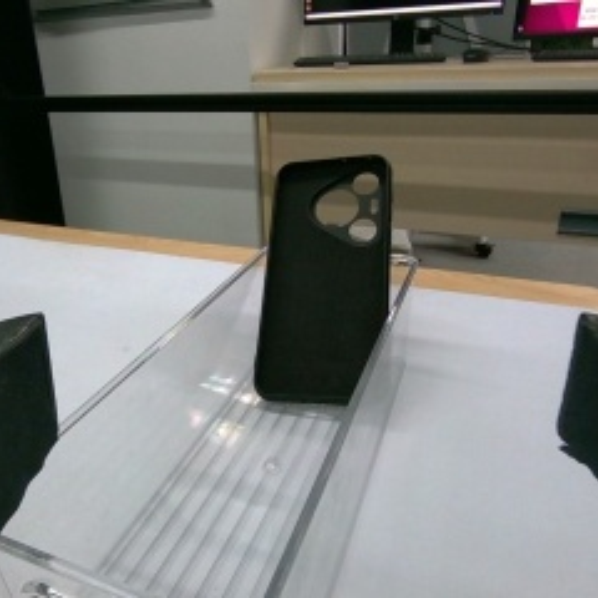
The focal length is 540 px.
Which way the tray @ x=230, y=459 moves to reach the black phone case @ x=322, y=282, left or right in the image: right.
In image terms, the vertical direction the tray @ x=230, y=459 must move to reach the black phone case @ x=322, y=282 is up.
